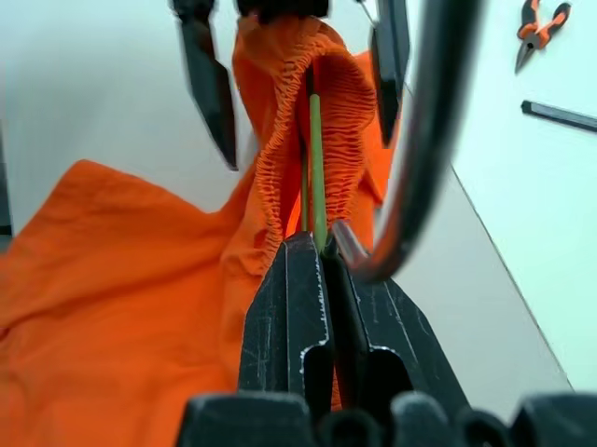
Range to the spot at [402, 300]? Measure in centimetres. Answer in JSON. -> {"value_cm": 6.8}
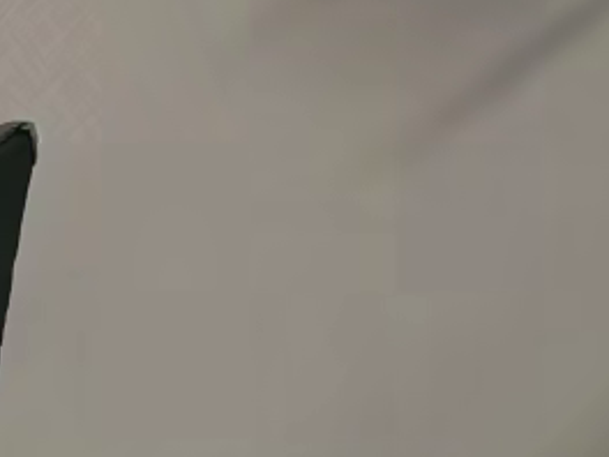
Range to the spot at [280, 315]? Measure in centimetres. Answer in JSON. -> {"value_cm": 27.6}
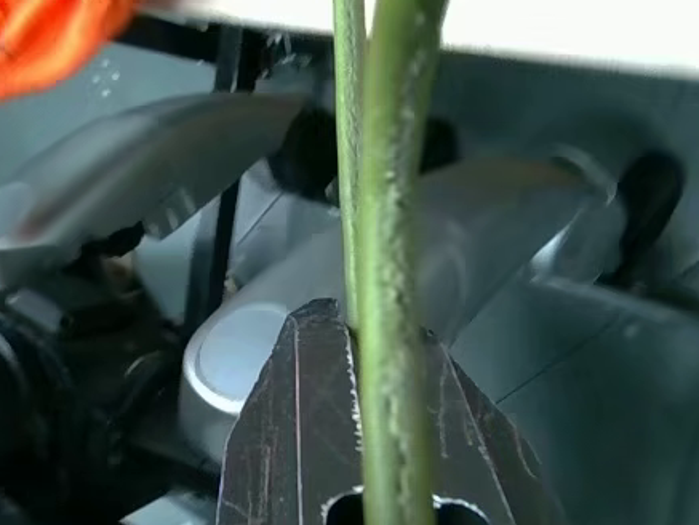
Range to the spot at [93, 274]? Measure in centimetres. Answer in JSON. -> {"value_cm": 35.3}
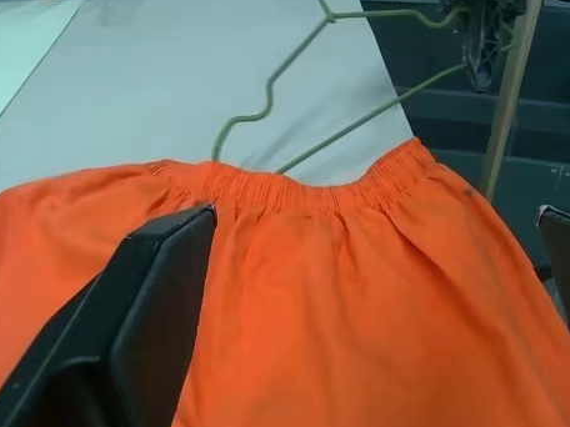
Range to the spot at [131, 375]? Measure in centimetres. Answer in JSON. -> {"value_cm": 6.7}
